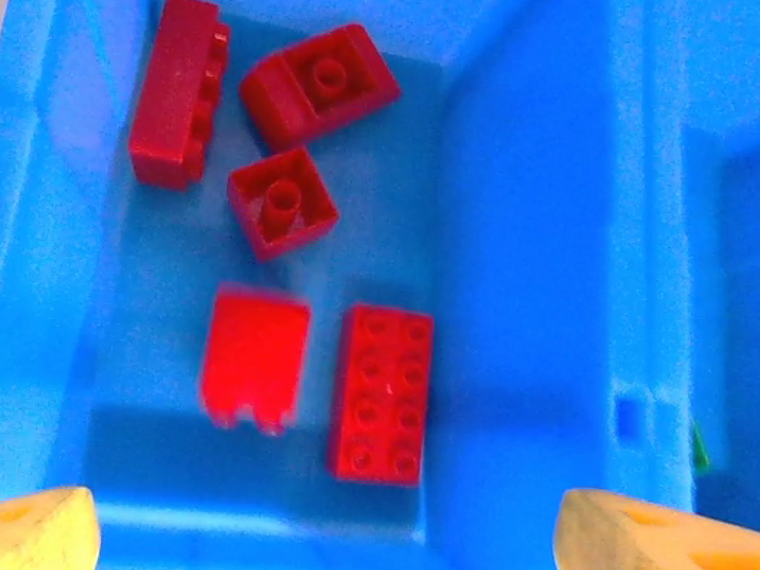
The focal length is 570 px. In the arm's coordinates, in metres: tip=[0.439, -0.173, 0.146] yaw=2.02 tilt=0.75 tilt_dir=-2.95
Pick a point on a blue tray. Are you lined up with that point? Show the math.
Blue tray: pixel (522, 202)
Going straight down, the gripper lands at: (249, 450)
Gap right in the picture: about 0.078 m
Gap up in the picture: about 0.080 m
Picture right, in the arm's axes = (cos(yaw), sin(yaw)) = (cos(2.02), sin(2.02)) = (-0.434, 0.901)
Picture up, in the arm's axes = (-sin(yaw), cos(yaw)) = (-0.901, -0.434)
Move = gap right * picture right + gap up * picture up = 0.078 * (-0.434, 0.901) + 0.080 * (-0.901, -0.434) = (-0.106, 0.036) m
Goal = tip + move = (0.439, -0.173) + (-0.106, 0.036) = (0.333, -0.137) m
Length of the move = sqrt((-0.106)^2 + 0.036^2) = 0.112 m
Lined up (within 0.02 m)? 0.112 >= 0.02, so no
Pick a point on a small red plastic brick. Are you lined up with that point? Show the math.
Small red plastic brick: pixel (316, 87)
Going straight down, the gripper lands at: (249, 450)
Gap right in the picture: about 0.018 m
Gap up in the picture: about 0.138 m
Picture right, in the arm's axes = (cos(yaw), sin(yaw)) = (cos(2.02), sin(2.02)) = (-0.434, 0.901)
Picture up, in the arm's axes = (-sin(yaw), cos(yaw)) = (-0.901, -0.434)
Move = gap right * picture right + gap up * picture up = 0.018 * (-0.434, 0.901) + 0.138 * (-0.901, -0.434) = (-0.132, -0.044) m
Goal = tip + move = (0.439, -0.173) + (-0.132, -0.044) = (0.307, -0.217) m
Length of the move = sqrt((-0.132)^2 + (-0.044)^2) = 0.139 m
Lined up (within 0.02 m)? 0.139 >= 0.02, so no
